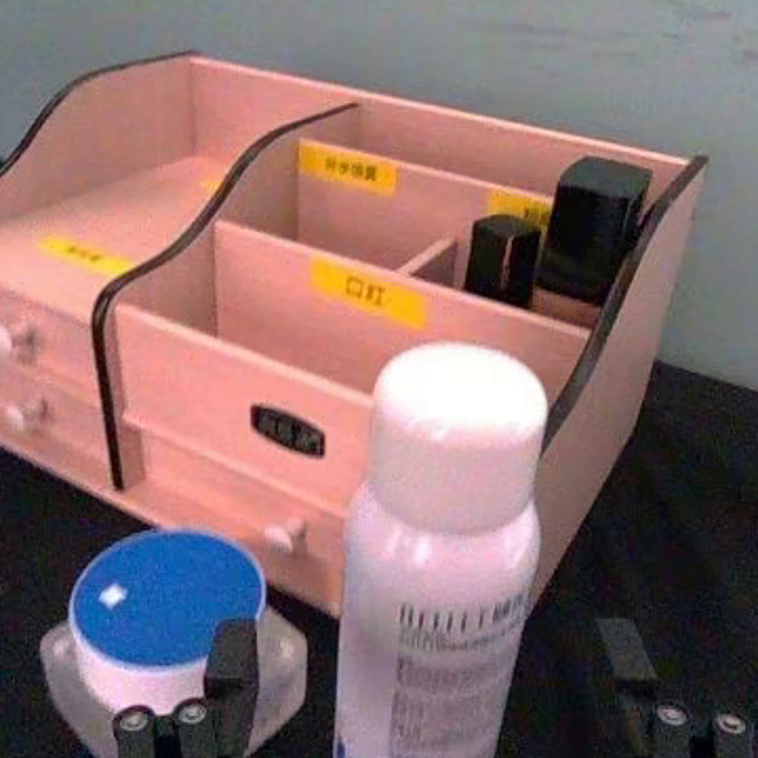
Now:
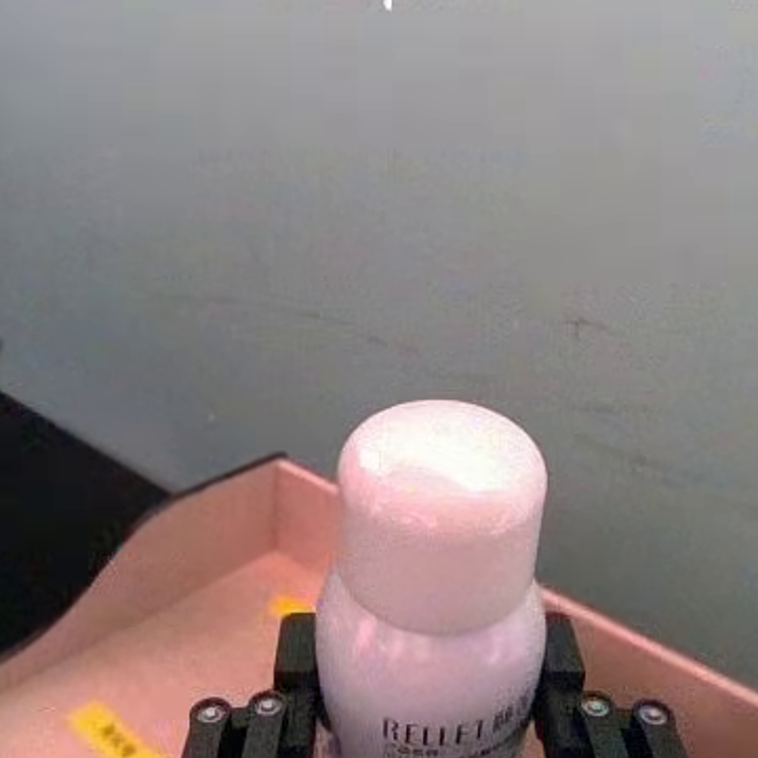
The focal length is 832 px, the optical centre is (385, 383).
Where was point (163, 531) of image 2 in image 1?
[92, 104]
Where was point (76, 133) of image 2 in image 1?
out of view
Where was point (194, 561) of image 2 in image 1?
[123, 145]
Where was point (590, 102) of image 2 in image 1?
out of view
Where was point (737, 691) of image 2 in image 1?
[617, 149]
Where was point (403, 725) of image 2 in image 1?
moved
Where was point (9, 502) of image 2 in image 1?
out of view
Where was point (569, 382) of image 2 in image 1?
out of view
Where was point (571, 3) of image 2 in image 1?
out of view
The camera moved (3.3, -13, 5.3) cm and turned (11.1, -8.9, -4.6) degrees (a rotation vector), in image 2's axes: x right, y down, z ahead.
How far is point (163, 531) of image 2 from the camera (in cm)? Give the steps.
Match in image 1: (92, 104)
Lens distortion: small
Without the rotation = (92, 104) rotated by (-11.1, 8.9, 4.6) degrees = (256, 266)
Parallax in y = 266 - 531 = -265 px
Pixels from centre = 266 - 383 = -117 px
Depth = (focal length × move down - pixels from centre × move ahead) / parallax = (832 × (-13) - (-117) × 5.3) / (-265) = (-10816 - (-620.1)) / (-265) = -10195.9 / (-265) = 38.5 cm
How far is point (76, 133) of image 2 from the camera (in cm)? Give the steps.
Match in image 1: out of view, so can't triangulate
Estimated depth ≈ 61.8 cm
